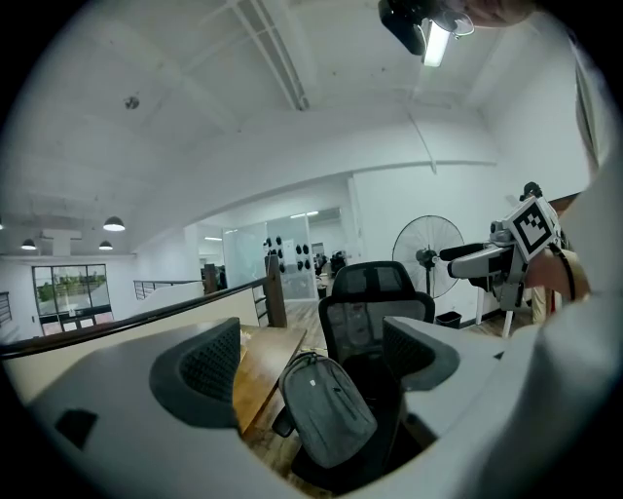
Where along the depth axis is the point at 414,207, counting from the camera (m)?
1.50 m
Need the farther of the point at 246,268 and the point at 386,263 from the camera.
the point at 246,268
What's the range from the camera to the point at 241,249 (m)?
4.33 m
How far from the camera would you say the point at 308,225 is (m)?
3.90 m
